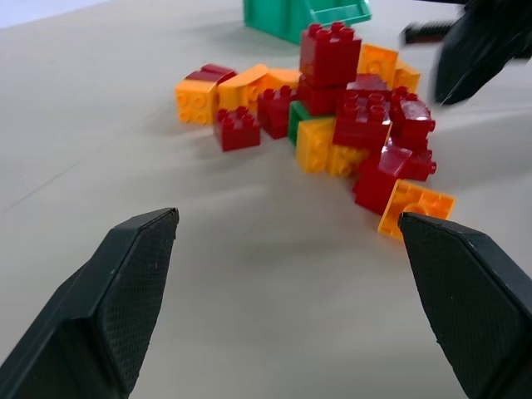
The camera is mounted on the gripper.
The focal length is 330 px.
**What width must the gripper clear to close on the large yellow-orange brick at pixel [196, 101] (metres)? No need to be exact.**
approximately 0.04 metres

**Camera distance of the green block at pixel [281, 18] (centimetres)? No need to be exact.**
approximately 47 centimetres

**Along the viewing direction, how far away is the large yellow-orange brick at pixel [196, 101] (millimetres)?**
approximately 286 millimetres

